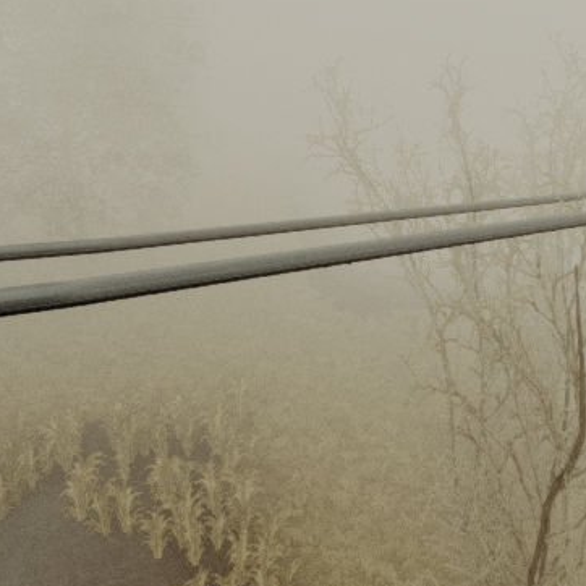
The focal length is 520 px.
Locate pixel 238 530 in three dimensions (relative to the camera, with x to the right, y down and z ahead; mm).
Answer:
(-1274, 5819, 14162)

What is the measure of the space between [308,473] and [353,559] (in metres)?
2.59

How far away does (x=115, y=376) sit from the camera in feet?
66.2

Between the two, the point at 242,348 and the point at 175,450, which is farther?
the point at 242,348

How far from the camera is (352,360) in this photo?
21631 mm

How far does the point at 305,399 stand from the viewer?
19.3 m

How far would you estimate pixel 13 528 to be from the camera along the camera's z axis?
1499 cm

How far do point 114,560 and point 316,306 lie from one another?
14085mm

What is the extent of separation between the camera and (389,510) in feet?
47.9

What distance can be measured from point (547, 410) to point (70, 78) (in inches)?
1087

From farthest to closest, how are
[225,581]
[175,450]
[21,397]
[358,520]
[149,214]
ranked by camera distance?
[149,214] → [21,397] → [175,450] → [358,520] → [225,581]

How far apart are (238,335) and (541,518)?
17378 mm

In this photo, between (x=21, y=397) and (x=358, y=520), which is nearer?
(x=358, y=520)

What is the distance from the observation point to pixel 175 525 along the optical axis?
14.0 metres

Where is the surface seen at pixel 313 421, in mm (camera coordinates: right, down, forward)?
(750, 4043, 17625)

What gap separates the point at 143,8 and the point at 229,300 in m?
16.9

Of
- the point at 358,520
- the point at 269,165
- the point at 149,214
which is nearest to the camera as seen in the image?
the point at 358,520

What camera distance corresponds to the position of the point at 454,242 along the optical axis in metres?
1.96

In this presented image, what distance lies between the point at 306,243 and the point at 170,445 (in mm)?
19068

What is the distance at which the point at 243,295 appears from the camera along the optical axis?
26288 mm

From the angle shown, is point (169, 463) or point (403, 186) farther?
point (403, 186)

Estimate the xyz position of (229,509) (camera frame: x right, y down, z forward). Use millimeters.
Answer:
(-1556, 5414, 14426)
